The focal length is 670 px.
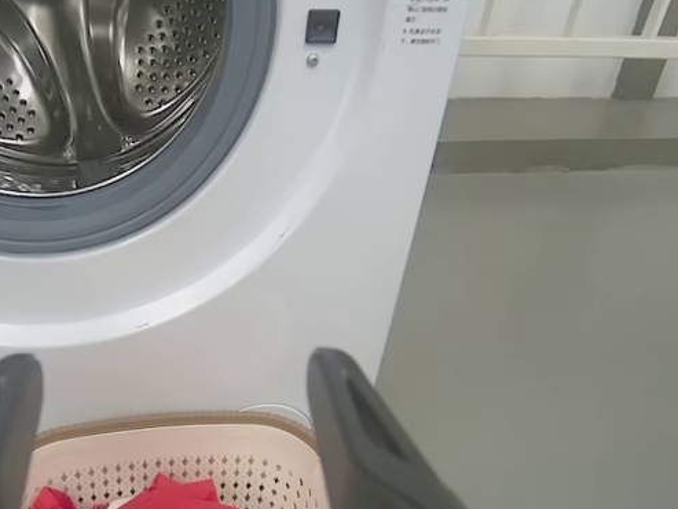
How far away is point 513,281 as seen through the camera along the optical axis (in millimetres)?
1195

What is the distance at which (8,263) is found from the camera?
492 millimetres

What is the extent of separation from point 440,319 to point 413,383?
0.542ft

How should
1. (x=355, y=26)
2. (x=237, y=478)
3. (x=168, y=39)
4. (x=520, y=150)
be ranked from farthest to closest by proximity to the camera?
(x=520, y=150), (x=168, y=39), (x=237, y=478), (x=355, y=26)

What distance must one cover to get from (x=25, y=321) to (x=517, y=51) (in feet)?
4.518

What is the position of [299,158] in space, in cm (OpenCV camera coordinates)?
(-3.1, -7.2, 53.0)

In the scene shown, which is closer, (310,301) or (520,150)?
(310,301)

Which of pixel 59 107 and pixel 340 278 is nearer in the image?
pixel 340 278

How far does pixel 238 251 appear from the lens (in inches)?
21.68

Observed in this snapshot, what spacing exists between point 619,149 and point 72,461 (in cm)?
143.2

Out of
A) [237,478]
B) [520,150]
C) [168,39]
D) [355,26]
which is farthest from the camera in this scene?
[520,150]

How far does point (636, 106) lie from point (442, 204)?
2.399 ft

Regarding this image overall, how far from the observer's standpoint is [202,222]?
53.1 cm

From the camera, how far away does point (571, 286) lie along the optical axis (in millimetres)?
1203

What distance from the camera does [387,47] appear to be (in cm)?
49.0

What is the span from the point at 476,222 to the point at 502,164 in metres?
0.271

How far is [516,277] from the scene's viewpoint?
120.5cm

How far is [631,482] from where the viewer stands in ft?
2.730

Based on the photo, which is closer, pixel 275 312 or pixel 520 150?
pixel 275 312

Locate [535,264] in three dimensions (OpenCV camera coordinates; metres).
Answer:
(0.329, 0.024, 1.255)

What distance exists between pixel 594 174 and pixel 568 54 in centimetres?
27.7

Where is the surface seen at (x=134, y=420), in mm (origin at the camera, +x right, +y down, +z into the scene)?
(-183, 153, 580)

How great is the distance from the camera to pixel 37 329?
521 millimetres
